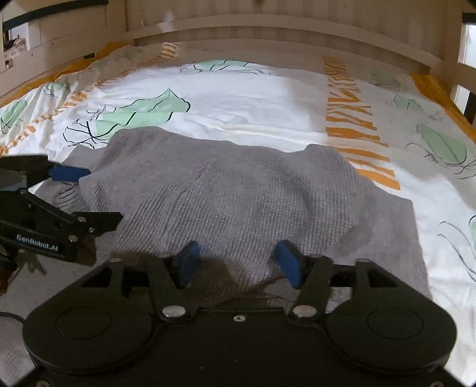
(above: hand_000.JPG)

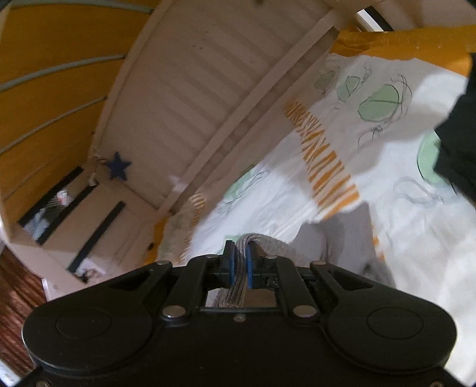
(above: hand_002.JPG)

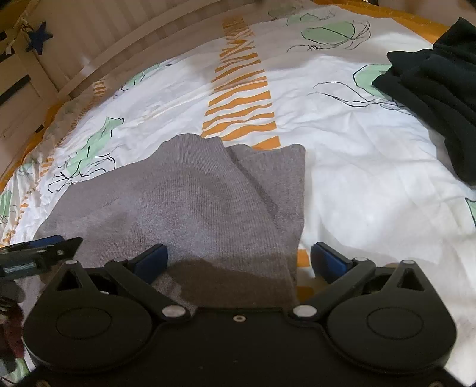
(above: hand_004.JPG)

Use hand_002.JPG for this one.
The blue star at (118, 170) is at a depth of 59.5 in.
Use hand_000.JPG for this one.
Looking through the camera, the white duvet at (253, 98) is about 17.4 in away.
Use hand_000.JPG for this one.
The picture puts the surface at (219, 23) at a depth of 34.4 in.
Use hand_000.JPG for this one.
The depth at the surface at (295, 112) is 15.1 in.
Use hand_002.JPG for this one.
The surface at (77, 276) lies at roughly 39.9 in from the camera.
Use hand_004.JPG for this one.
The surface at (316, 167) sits 6.2 in from the camera.
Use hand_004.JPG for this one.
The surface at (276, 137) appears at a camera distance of 8.2 in.
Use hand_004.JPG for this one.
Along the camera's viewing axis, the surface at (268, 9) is 28.2 in out.
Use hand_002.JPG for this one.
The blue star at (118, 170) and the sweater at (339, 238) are 64.7 in apart.
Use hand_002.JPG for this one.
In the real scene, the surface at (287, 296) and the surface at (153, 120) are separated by 57.5 in, point to point.
